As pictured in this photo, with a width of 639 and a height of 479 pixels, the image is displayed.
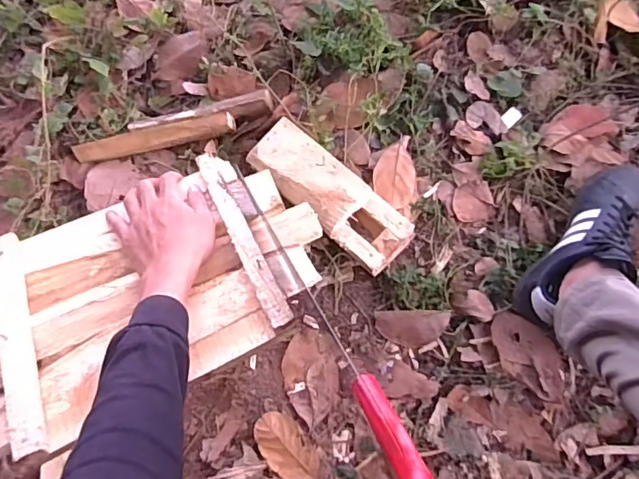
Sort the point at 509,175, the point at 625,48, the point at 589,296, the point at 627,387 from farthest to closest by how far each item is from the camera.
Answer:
the point at 625,48
the point at 509,175
the point at 589,296
the point at 627,387

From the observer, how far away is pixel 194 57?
2.848ft

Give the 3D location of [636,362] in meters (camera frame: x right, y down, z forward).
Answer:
(0.334, 0.127, 0.545)

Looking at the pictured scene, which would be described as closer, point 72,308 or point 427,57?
point 72,308

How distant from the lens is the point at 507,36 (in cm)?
87.1

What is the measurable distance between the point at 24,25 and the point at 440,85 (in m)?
0.75

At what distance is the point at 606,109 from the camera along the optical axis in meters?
0.85

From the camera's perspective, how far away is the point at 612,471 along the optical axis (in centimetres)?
68.3

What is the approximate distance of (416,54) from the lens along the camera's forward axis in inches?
33.89

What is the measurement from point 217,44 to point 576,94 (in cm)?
61.4

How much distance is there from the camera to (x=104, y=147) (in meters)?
0.85

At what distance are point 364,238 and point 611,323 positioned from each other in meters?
0.32

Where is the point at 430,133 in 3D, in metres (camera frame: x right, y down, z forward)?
(0.183, -0.176, 0.825)

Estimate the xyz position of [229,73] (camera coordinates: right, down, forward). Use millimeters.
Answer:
(-152, -285, 861)

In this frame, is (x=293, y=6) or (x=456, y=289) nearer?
(x=456, y=289)

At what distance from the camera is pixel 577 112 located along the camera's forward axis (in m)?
0.83

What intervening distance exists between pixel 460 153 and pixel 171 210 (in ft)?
1.55

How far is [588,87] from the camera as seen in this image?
843 millimetres

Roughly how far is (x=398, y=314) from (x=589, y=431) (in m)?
0.29

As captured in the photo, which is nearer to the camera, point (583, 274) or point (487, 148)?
point (583, 274)

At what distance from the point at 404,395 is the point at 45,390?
0.44m

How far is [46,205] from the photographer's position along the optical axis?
82.6 cm

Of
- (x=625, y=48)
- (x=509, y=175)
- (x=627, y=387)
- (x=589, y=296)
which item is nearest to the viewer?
(x=627, y=387)
